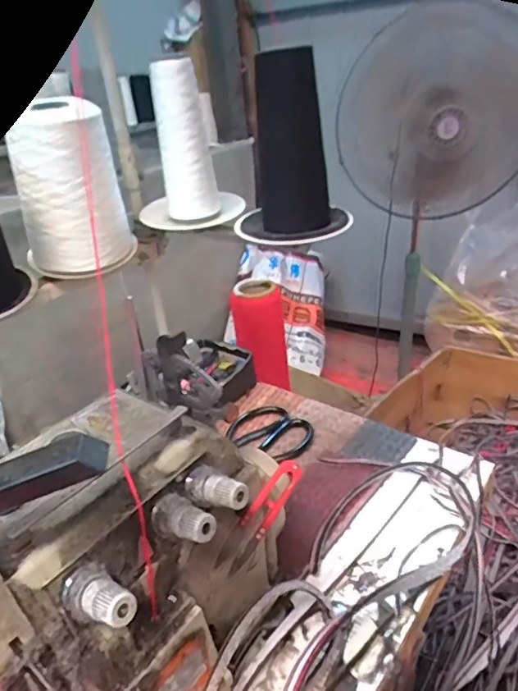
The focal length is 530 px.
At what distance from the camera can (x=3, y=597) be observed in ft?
0.902

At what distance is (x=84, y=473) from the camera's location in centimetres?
25.8

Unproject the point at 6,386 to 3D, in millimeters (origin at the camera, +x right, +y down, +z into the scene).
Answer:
(-671, 110, 1414)

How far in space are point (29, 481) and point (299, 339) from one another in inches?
70.53

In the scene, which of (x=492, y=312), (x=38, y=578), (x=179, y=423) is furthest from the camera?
(x=492, y=312)

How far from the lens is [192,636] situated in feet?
1.198

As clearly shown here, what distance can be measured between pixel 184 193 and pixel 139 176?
0.084 m

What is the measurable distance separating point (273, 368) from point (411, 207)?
2.715 feet

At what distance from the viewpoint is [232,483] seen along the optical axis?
348 millimetres

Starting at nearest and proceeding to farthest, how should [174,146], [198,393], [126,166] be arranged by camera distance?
[198,393] < [174,146] < [126,166]

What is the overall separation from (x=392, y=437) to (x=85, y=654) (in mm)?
466

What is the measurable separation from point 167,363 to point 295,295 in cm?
164.5

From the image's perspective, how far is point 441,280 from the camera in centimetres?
170.4

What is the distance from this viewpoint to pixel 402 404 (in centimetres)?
106.3

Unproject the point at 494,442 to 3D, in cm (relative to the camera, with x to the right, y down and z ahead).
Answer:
(47.2, 19.4, 106.3)

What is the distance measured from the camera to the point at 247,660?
44.7 centimetres

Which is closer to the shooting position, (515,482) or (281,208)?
(281,208)

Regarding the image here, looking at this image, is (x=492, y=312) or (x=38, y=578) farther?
(x=492, y=312)

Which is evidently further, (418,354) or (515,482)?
(418,354)

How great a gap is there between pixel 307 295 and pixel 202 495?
5.882 ft

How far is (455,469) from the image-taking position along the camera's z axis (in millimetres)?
655

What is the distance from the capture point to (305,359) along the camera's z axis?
1991mm

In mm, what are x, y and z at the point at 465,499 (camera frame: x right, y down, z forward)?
(222, 165, 571)
